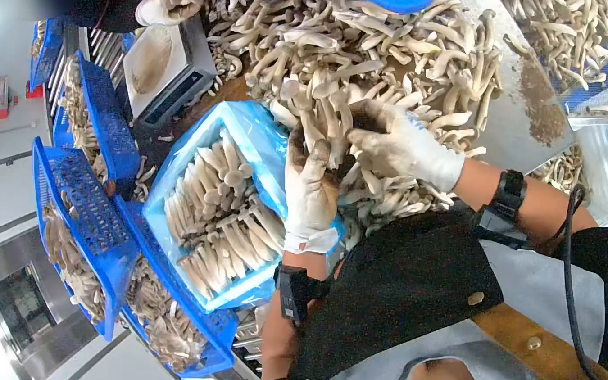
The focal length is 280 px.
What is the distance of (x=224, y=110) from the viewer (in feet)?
1.480

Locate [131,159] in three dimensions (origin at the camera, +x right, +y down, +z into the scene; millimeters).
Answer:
(-587, -94, 791)

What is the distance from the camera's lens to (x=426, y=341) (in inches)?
7.64

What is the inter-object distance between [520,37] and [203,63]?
68.1cm

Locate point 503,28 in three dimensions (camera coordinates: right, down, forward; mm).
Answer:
(364, -316, 359)

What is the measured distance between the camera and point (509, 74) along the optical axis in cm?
37.9

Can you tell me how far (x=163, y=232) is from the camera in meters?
0.614

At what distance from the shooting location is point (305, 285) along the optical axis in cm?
33.0

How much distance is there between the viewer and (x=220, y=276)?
57.0 centimetres

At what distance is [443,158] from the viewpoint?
0.280m

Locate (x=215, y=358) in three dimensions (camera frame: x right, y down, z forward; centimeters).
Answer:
(-28.4, 48.2, 67.2)

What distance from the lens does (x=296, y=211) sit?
1.162 ft

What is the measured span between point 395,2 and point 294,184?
284mm

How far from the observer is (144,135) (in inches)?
29.97
